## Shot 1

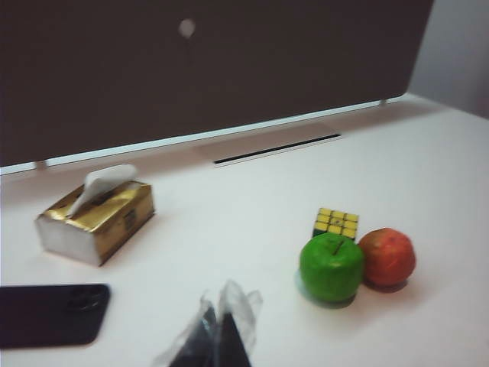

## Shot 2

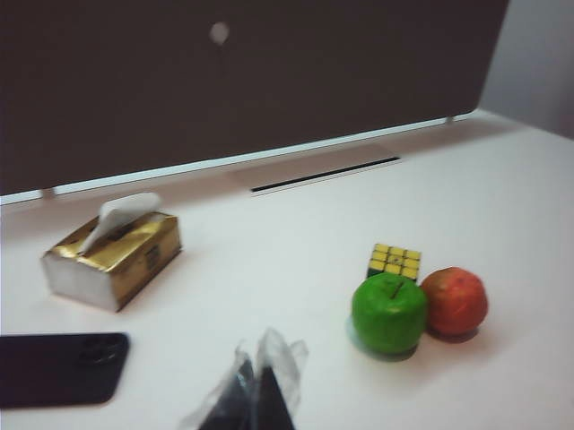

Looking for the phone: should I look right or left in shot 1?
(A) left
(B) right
(A)
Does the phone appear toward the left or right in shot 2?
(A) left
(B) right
(A)
